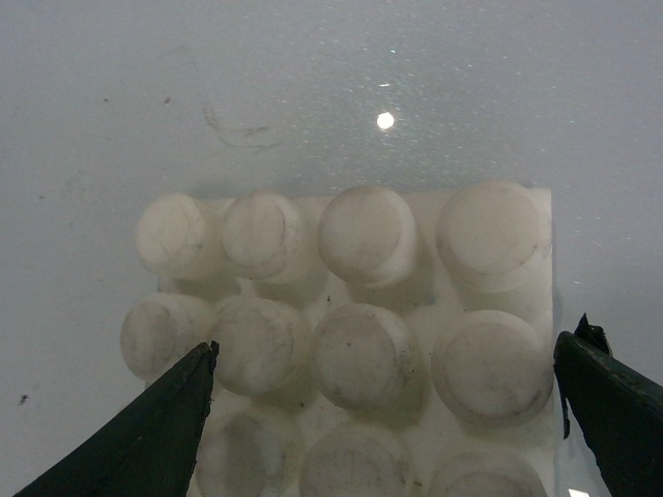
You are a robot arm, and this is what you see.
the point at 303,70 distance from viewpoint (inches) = 6.0
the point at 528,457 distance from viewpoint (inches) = 3.8
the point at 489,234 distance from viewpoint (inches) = 3.6
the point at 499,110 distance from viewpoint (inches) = 5.0
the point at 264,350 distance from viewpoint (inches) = 4.1
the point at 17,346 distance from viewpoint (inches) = 7.1
